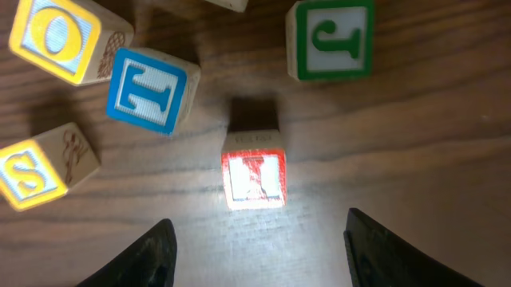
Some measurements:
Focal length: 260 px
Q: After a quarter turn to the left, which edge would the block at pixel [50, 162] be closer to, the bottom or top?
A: bottom
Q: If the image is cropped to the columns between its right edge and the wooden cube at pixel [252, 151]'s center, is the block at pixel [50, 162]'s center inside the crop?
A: no
